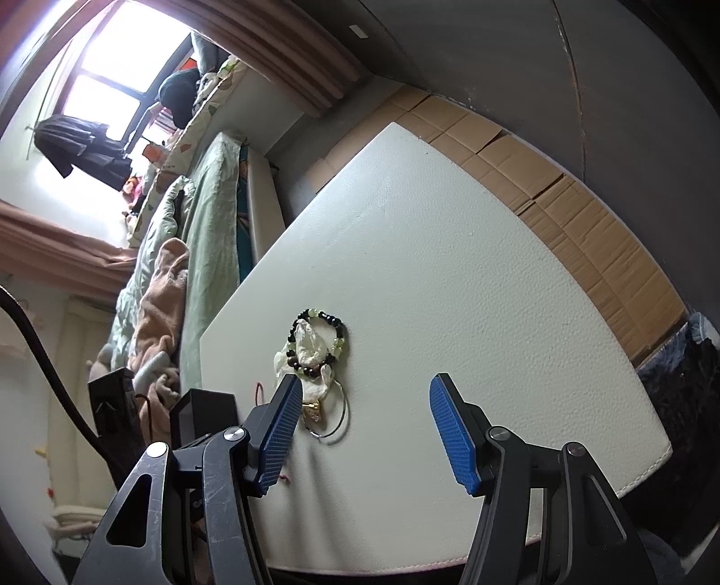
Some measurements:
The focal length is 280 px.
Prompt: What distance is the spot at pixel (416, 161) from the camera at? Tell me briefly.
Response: The estimated depth of the spot at pixel (416, 161) from the camera is 21.1cm.

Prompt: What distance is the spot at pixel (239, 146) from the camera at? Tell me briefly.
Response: The estimated depth of the spot at pixel (239, 146) from the camera is 113.9cm.

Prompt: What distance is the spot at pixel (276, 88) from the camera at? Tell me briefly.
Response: The estimated depth of the spot at pixel (276, 88) from the camera is 104.2cm.

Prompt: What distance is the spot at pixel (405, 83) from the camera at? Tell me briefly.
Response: The estimated depth of the spot at pixel (405, 83) from the camera is 98.9cm.

